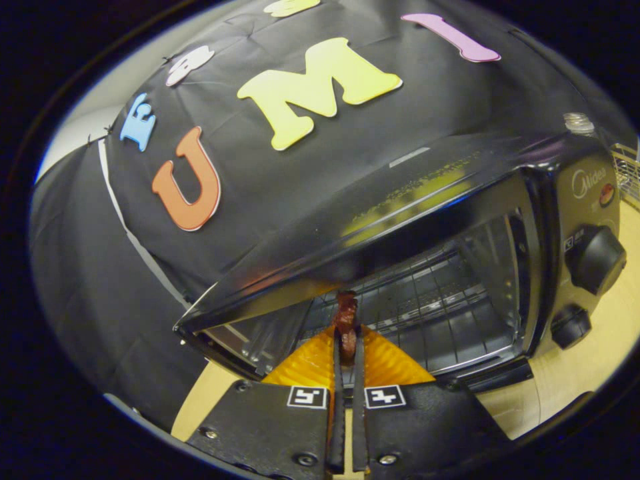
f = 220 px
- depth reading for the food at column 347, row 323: 4.8 inches
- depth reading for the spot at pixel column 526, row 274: 2.8 inches
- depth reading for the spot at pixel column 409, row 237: 2.9 inches
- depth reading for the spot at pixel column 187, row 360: 25.7 inches
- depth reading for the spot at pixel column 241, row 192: 20.8 inches
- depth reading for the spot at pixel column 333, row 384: 2.8 inches
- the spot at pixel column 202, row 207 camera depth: 22.9 inches
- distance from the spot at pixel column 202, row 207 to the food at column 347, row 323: 24.4 inches
